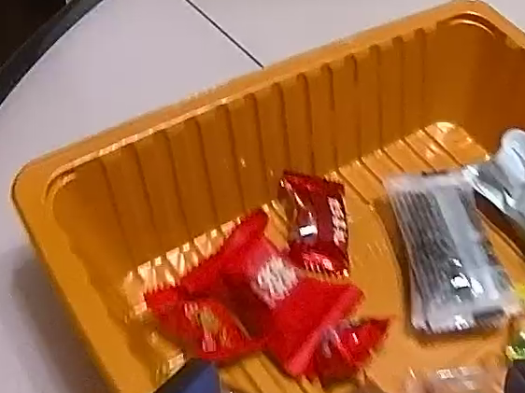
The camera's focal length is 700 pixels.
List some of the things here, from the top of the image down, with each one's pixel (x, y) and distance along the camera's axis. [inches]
- red candy packet: [319, 227]; 13.0 in
- clear plastic snack packet: [458, 283]; 12.2 in
- red candy packet: [290, 312]; 11.3 in
- red candy packet: [205, 329]; 11.0 in
- red candy packet: [346, 348]; 11.1 in

